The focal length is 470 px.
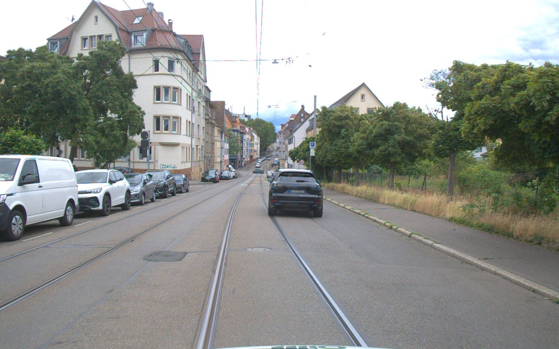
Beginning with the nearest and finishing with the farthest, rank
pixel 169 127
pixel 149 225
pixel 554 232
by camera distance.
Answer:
pixel 554 232
pixel 149 225
pixel 169 127

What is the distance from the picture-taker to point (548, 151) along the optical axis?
10248 millimetres

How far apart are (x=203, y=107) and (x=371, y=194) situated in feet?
174

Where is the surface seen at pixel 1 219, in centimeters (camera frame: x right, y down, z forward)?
(-610, 99, 1014)

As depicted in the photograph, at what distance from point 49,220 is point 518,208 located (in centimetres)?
1320

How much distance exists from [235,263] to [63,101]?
22.3m

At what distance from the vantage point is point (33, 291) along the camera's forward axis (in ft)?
19.8

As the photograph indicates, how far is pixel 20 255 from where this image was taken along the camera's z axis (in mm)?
8328

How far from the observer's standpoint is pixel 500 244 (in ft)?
35.6

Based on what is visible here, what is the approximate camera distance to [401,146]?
25.7m

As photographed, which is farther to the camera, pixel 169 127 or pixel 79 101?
pixel 169 127

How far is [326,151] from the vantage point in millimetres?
39057

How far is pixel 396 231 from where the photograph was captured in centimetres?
1392

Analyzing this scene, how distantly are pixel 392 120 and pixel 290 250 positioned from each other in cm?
1733

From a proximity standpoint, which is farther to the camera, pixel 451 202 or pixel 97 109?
pixel 97 109

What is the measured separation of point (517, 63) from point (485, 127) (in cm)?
166

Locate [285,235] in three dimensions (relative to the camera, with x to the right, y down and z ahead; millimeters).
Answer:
(36, 1520, 11698)

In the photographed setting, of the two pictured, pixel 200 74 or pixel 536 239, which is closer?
pixel 536 239

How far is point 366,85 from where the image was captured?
67.5 metres

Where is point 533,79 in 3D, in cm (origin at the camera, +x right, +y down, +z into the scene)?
(480, -170, 906)

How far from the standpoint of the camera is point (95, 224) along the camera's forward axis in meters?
13.6

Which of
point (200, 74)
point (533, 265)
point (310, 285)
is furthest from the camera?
point (200, 74)

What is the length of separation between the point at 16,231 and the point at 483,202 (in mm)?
13038
